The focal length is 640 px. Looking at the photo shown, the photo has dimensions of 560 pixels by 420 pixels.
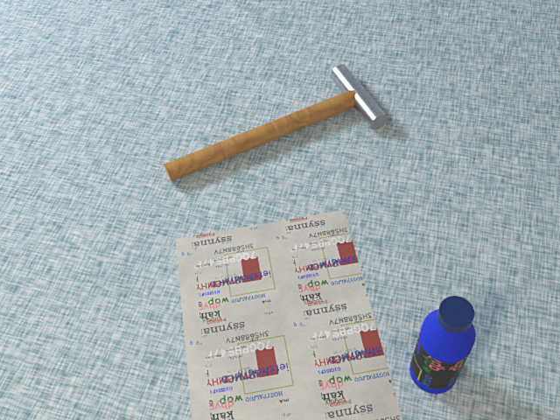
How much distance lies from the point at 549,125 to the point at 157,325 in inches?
22.33

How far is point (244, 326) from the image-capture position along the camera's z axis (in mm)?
714

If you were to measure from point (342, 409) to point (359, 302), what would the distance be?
123 mm

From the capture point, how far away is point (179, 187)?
83.0cm

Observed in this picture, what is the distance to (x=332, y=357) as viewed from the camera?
68.9 centimetres

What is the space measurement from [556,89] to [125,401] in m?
0.692

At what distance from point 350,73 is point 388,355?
40.6 centimetres

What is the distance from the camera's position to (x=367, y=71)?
0.934 m

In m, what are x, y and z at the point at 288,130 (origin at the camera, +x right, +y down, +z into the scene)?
(0.011, -0.105, 0.856)

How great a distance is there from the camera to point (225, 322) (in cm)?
71.8

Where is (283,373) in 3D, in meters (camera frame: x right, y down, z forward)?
(0.004, 0.173, 0.681)

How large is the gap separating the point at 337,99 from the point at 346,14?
0.211 meters

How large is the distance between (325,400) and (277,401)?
0.163ft

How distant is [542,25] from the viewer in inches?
38.16

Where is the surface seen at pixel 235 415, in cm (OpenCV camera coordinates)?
(-4.5, 21.0, 65.8)

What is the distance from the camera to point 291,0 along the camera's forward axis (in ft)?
3.396

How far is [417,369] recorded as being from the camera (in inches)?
25.23

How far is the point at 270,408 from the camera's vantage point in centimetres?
66.1
